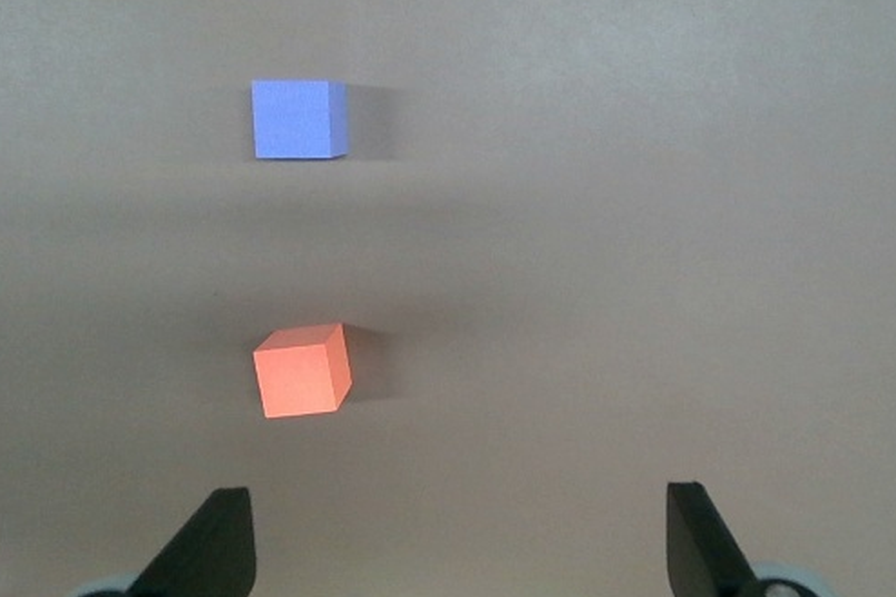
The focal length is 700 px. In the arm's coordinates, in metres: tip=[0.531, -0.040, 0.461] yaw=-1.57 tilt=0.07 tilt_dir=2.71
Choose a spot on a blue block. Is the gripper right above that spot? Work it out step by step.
Blue block: at (298, 115)
Where the gripper would land: (504, 216)
Gap right in the picture ≈ -0.159 m
Gap up in the picture ≈ 0.089 m
Picture right, in the arm's axes = (cos(yaw), sin(yaw)) = (cos(-1.57), sin(-1.57)) = (0.001, -1.000)
Picture up, in the arm's axes = (-sin(yaw), cos(yaw)) = (1.000, 0.001)
Move = gap right · picture right + gap up · picture up = -0.159 · (0.001, -1.000) + 0.089 · (1.000, 0.001) = (0.089, 0.159) m
New position = tip + move = (0.531, -0.040) + (0.089, 0.159) = (0.620, 0.119) m
Distance to move = √(0.089² + 0.159²) = 0.182 m
Lined up (within 0.02 m)? 0.182 ≥ 0.02, so no
